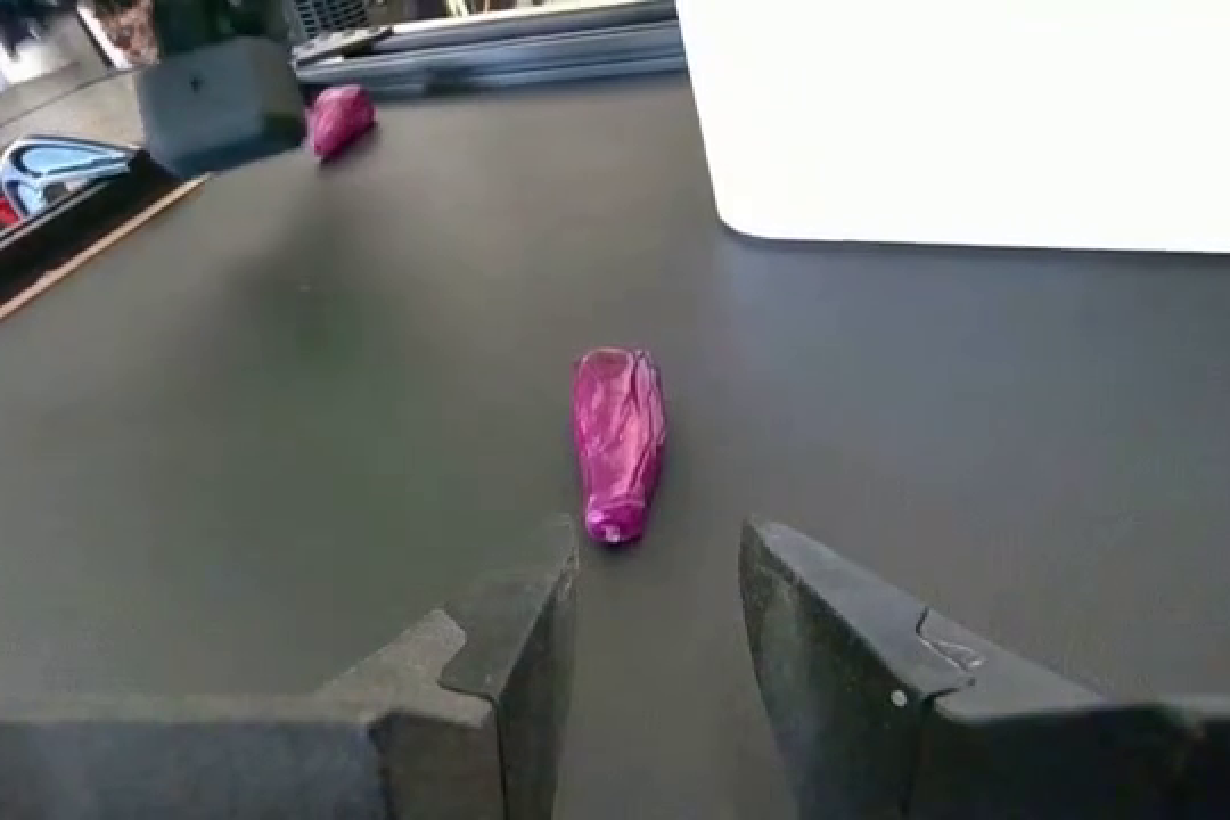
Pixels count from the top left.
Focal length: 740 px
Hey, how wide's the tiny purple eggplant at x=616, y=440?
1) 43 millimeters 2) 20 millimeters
2
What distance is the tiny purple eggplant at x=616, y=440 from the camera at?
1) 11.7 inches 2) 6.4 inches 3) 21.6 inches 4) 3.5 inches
2
